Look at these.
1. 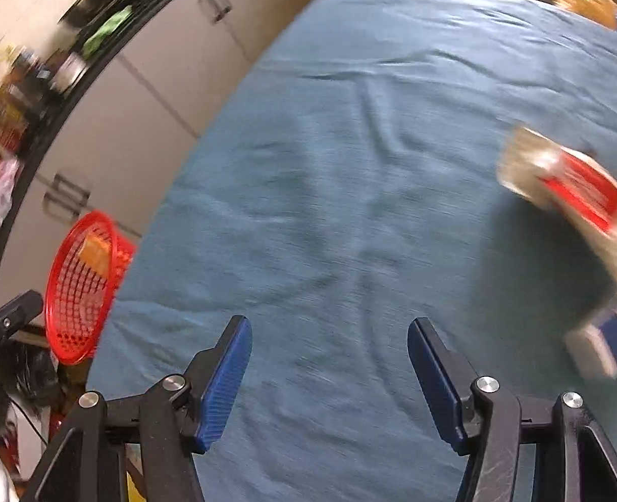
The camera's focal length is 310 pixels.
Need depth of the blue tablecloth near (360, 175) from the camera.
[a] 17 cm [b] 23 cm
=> b
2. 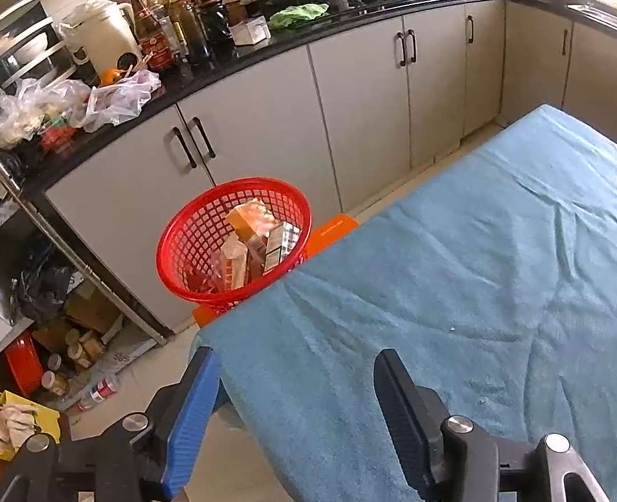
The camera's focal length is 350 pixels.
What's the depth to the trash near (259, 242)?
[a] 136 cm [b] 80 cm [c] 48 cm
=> c
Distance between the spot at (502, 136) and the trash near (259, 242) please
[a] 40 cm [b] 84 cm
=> a
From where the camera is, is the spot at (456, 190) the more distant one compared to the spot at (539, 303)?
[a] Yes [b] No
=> a
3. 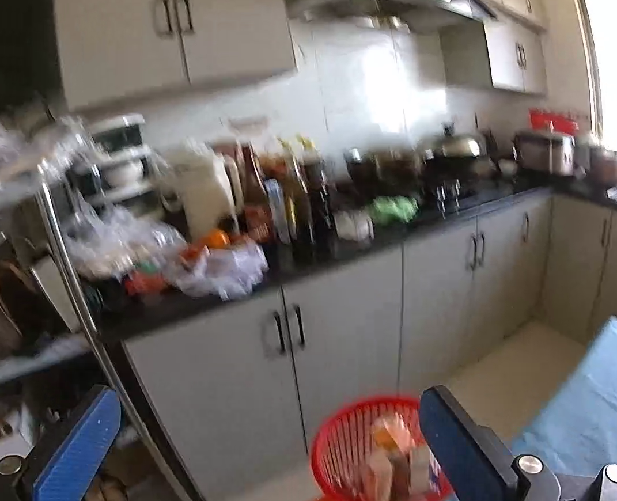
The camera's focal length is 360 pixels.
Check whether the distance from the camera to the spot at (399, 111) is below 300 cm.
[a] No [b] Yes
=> b
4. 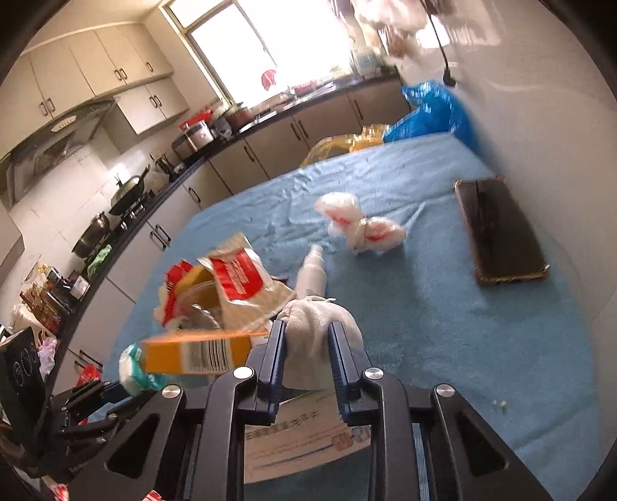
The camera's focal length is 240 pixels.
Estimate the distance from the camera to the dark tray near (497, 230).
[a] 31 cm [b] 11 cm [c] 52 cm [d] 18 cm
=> d
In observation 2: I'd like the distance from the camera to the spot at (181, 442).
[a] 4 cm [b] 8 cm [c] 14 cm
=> b
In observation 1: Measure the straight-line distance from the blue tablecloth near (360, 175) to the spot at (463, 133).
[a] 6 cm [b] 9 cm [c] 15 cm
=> b
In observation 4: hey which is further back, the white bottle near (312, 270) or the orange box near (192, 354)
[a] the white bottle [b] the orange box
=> a
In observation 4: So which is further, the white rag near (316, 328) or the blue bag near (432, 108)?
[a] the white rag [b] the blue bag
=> b
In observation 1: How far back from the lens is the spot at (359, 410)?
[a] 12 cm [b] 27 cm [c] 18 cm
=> c
